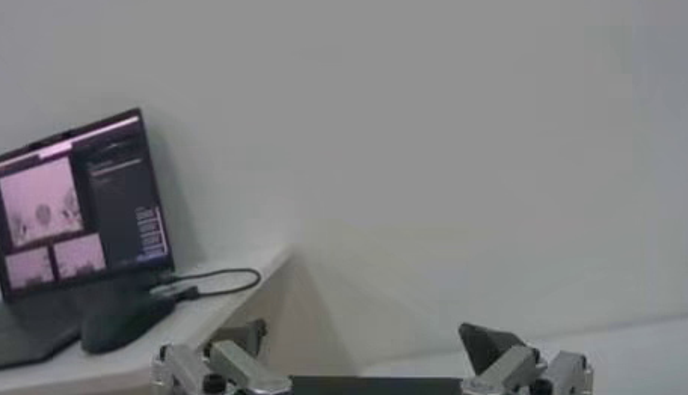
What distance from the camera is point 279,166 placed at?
2.366 feet

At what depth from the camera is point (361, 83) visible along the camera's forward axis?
0.671 metres

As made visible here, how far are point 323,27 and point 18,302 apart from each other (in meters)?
0.673

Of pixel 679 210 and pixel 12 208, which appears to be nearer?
pixel 679 210

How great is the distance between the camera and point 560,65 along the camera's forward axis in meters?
0.606

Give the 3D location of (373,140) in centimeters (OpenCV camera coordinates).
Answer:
(4.0, -7.7, 68.0)

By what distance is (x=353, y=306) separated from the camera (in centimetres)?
73.1

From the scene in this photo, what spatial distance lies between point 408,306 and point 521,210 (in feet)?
0.681

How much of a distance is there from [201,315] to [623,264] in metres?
0.520

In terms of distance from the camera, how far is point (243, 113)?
721 mm

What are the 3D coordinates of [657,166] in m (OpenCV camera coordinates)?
(0.380, -0.037, 0.598)

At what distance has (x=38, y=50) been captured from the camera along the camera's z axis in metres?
0.789

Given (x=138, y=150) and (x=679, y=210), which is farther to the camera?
(x=138, y=150)

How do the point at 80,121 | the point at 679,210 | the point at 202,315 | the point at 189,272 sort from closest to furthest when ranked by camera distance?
the point at 202,315 → the point at 679,210 → the point at 189,272 → the point at 80,121

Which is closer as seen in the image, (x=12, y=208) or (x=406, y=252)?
(x=406, y=252)

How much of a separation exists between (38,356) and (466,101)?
0.569 meters

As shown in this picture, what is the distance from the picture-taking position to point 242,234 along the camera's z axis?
75.5 centimetres

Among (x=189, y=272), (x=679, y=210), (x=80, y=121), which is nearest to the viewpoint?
(x=679, y=210)

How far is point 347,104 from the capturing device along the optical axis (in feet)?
2.232

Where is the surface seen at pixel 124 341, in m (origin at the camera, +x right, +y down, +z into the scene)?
(-0.218, 0.143, 0.489)

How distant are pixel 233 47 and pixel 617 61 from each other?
19.66 inches

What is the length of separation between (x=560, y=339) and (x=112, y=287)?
626mm

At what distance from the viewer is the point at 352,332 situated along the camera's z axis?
73.9cm
